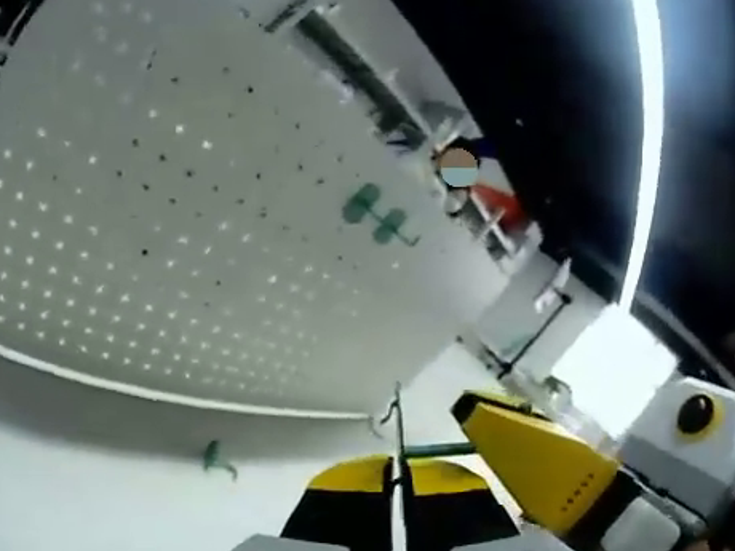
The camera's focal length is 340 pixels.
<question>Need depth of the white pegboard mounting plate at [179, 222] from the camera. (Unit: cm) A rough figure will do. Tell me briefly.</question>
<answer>Depth: 24cm.</answer>
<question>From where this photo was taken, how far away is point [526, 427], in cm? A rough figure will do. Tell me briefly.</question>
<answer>About 7cm from the camera.</answer>
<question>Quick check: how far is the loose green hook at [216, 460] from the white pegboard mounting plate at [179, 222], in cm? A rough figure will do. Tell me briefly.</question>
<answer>Somewhere around 27cm.</answer>
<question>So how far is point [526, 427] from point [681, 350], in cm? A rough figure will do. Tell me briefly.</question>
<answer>586cm or so.</answer>
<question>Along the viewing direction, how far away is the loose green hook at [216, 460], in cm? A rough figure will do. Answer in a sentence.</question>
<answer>The camera is 32cm from the loose green hook at [216, 460].</answer>
